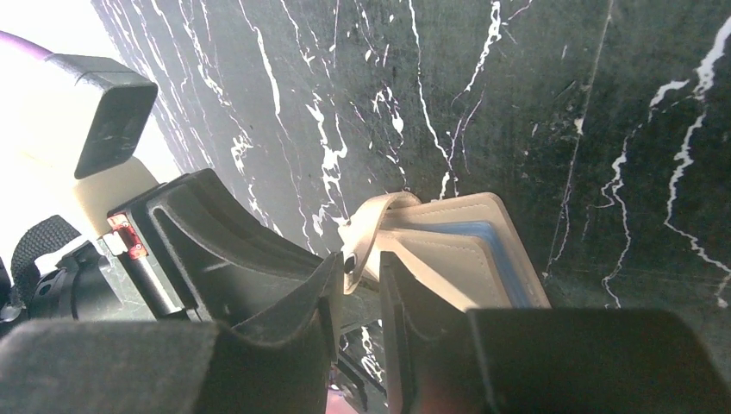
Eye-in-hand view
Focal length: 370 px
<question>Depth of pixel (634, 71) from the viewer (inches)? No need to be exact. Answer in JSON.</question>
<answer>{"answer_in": 3}</answer>
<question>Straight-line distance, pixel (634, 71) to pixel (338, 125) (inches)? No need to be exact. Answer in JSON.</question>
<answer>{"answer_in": 5}</answer>
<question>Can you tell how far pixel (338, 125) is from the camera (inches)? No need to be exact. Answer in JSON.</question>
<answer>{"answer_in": 7}</answer>
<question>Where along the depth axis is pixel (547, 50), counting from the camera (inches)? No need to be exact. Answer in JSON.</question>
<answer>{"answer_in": 4}</answer>
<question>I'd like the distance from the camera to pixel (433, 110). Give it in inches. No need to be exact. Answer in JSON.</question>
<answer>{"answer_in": 5}</answer>
